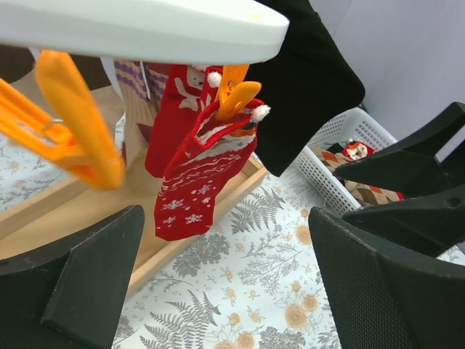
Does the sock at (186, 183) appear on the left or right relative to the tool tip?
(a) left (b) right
(a) left

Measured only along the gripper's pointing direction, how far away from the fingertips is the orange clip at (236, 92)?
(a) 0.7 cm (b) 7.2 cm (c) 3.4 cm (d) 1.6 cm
(b) 7.2 cm

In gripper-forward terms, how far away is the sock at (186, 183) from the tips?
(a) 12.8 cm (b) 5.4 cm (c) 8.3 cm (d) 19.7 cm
(c) 8.3 cm

